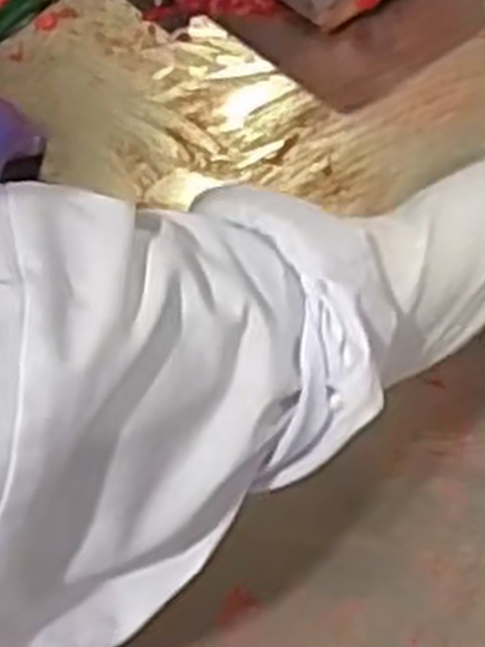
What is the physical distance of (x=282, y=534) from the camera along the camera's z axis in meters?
0.701

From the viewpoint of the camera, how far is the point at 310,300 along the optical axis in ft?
1.511

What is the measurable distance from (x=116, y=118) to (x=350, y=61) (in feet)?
0.687

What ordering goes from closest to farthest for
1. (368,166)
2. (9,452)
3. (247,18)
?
(9,452) → (368,166) → (247,18)

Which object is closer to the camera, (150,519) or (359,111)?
(150,519)

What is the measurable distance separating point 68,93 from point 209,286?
53.4cm

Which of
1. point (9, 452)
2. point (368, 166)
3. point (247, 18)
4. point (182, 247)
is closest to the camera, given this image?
point (9, 452)

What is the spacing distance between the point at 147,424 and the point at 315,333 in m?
0.092

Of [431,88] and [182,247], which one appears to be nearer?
[182,247]

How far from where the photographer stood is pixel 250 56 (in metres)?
0.934

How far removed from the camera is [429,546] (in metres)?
0.704

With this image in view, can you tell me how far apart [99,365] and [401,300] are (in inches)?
7.32

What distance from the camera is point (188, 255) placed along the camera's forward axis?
421 mm

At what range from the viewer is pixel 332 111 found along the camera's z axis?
0.902m

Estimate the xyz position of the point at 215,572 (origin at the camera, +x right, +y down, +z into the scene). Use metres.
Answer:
(-0.017, 0.145, 0.685)

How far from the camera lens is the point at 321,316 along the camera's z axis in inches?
18.14

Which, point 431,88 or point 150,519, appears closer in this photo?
point 150,519

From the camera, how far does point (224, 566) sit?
685 millimetres

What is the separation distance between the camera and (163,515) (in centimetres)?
43.2

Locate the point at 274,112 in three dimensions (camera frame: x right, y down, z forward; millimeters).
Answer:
(26, -173, 901)

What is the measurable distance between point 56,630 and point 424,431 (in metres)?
0.359

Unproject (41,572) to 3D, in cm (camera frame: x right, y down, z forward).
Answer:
(-7.2, 8.8, 41.0)

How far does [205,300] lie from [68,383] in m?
0.078
